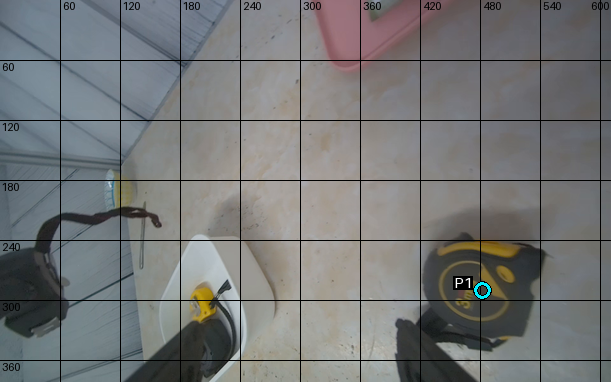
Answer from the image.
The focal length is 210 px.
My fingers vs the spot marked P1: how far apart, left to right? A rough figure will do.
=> Right: 12 cm.
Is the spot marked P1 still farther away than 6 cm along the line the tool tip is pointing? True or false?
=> False.
